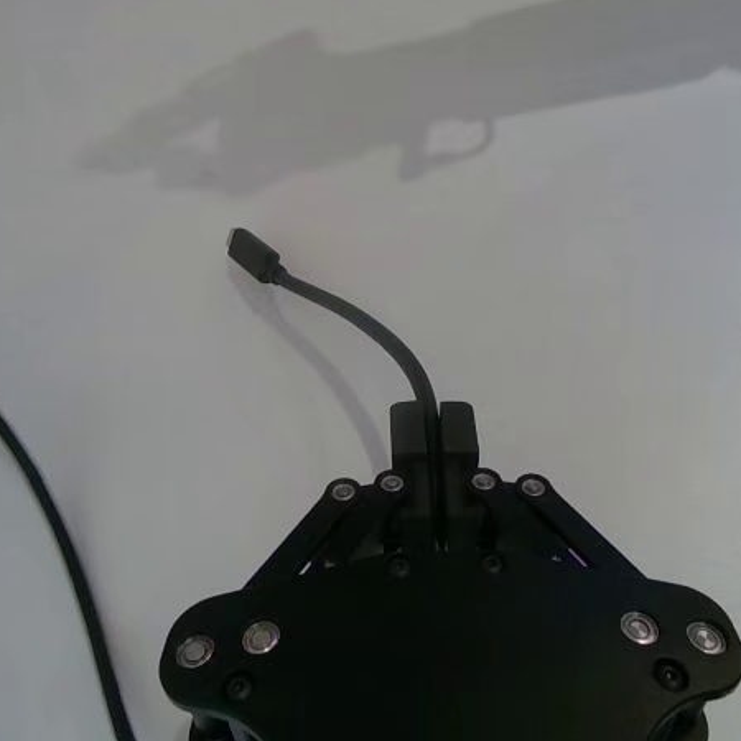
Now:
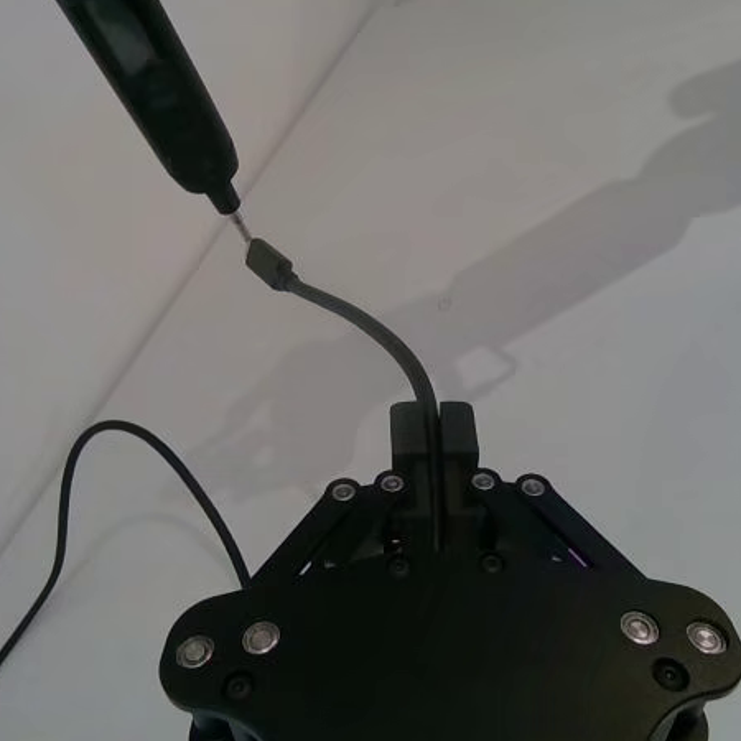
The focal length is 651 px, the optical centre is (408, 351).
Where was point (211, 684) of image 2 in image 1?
on the gripper
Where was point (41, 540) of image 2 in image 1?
out of view
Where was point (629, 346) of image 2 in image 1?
[430, 235]
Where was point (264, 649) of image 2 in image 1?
on the gripper
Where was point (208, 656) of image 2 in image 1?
on the gripper
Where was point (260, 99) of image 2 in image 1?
out of view
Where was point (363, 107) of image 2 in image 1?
out of view
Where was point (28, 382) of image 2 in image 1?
out of view
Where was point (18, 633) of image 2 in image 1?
out of view
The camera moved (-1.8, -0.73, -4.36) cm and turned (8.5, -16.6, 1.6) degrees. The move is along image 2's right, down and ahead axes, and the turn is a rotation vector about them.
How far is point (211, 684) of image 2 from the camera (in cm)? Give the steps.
In image 1: it moves with the camera, so can't triangulate
Depth: about 9.9 cm
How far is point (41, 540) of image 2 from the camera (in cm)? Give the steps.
In image 1: out of view, so can't triangulate
Depth: about 41.0 cm
